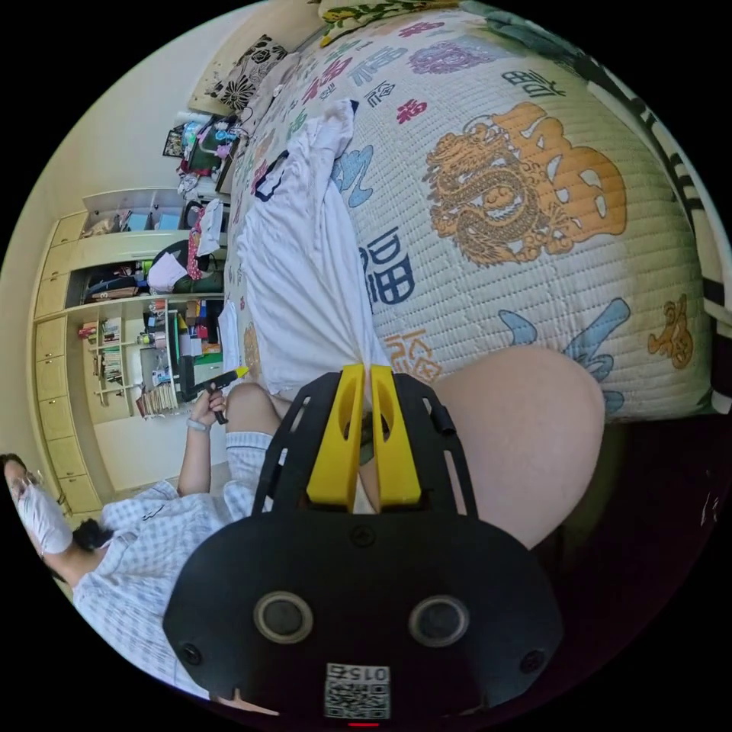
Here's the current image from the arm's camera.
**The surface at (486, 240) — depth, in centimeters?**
13.3 centimeters

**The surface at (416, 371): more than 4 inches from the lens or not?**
yes

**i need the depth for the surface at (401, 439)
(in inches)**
3.0 inches

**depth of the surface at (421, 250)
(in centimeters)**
17.6 centimeters

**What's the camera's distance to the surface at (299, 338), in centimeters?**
34.5 centimeters

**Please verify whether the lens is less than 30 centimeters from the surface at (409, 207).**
yes

